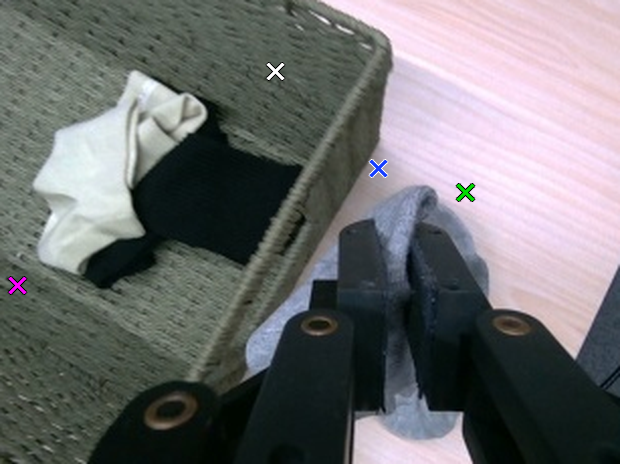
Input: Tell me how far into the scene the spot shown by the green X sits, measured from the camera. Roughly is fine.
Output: 31 centimetres
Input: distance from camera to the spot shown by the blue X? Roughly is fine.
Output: 32 centimetres
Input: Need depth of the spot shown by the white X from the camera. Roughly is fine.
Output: 31 centimetres
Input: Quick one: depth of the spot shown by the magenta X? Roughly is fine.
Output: 34 centimetres
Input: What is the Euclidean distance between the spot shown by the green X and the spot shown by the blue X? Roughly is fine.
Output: 7 centimetres
